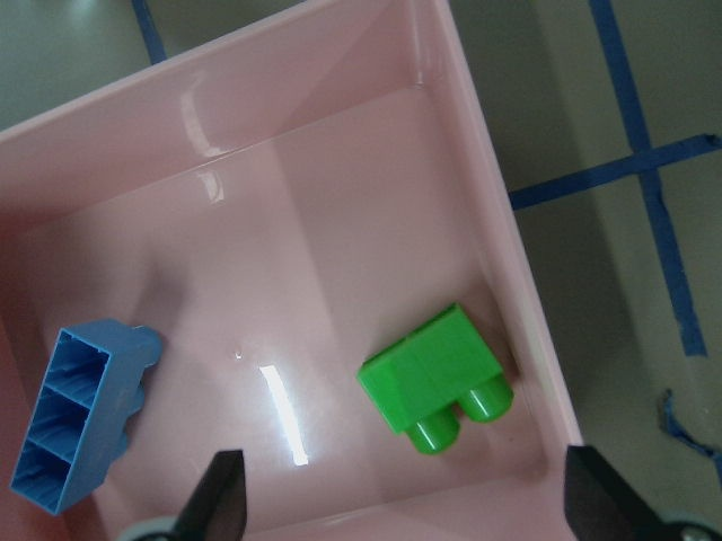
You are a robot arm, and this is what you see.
### Where along the depth axis is pixel x=194, y=112, counting from the camera? Say it as you would aloud.
Nine inches.

### Is it pixel x=705, y=248 or pixel x=75, y=283 that's farther from the camera?
Pixel x=75, y=283.

### the depth at pixel x=411, y=414? Say it as you would aloud.
Ten inches.

### Let me know the depth of pixel x=561, y=452. Say it as you would aloud.
Nine inches.

### Which has the larger depth value, pixel x=636, y=157 or pixel x=186, y=511?
Pixel x=636, y=157.

